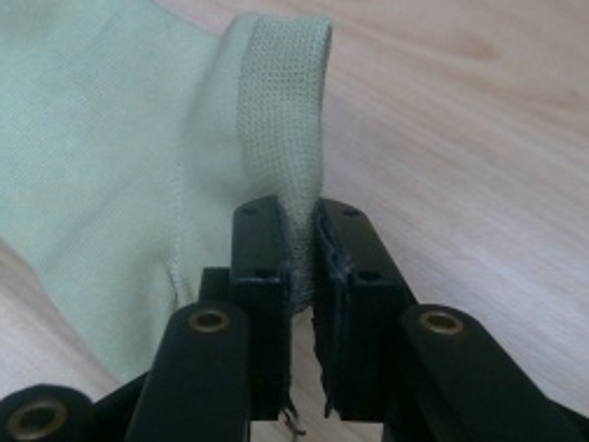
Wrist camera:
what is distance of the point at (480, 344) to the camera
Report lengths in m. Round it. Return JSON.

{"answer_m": 0.07}

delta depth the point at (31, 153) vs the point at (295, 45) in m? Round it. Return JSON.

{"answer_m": 0.05}

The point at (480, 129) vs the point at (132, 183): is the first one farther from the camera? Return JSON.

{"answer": true}

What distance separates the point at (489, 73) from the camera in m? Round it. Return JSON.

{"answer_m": 0.19}

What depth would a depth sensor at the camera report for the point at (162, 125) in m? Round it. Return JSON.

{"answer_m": 0.14}

